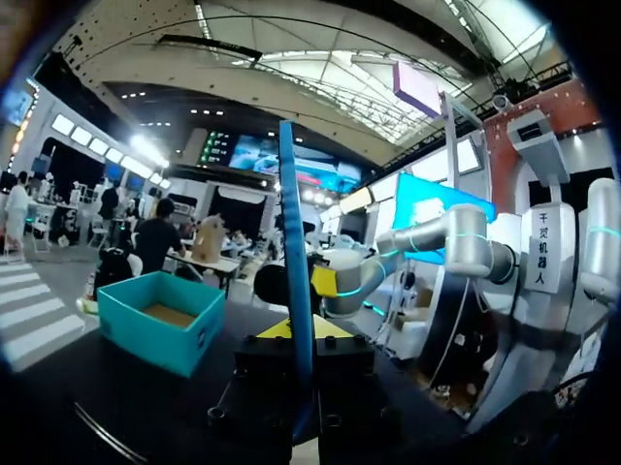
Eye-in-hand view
Between pixel (342, 349) and pixel (361, 84), how much farther out is the latter? 3.97 metres.
Please report the distance between the lens and pixel (385, 181). 5.07 metres.
Pixel (450, 338) vs pixel (172, 146): is the first one nearer the camera? Return a boolean. True
Tell me how far into the scene pixel (246, 225) sits, measured from the camera. 6.48 metres.
What's the depth to pixel (172, 125)? 5.17 metres.
How far is pixel (342, 349) away from pixel (361, 84)? 5.76 metres.
